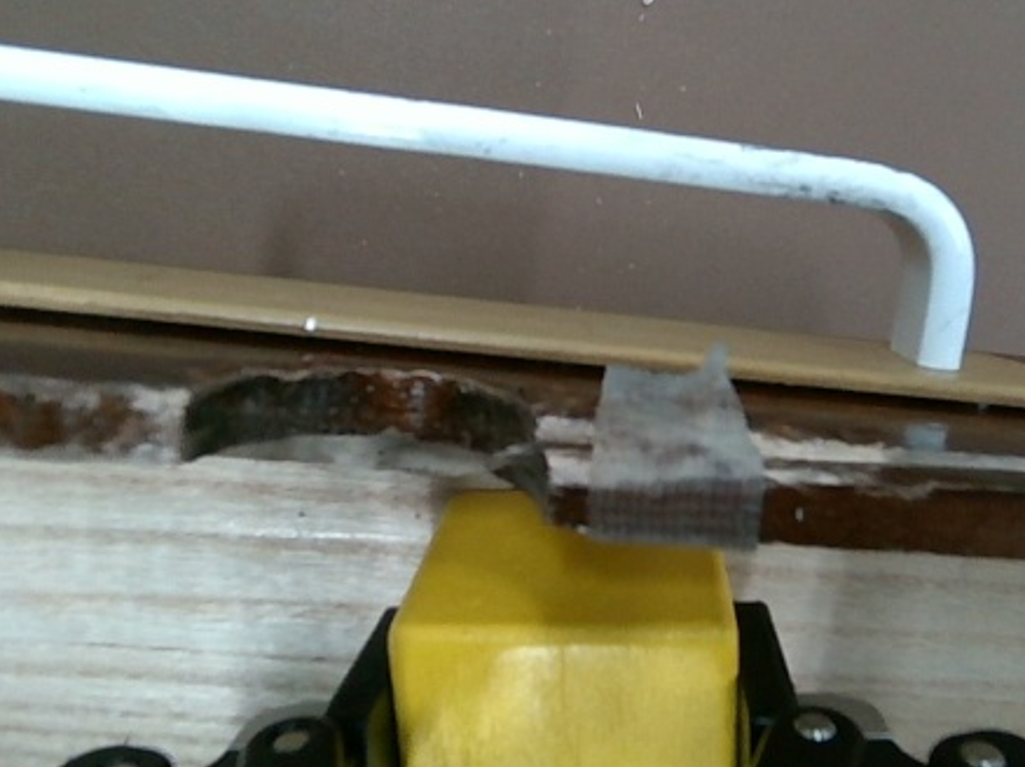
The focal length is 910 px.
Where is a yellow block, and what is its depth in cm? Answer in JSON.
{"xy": [565, 665], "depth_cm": 12.9}
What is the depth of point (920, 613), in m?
0.184
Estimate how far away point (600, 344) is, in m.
0.121
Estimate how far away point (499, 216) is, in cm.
27.7
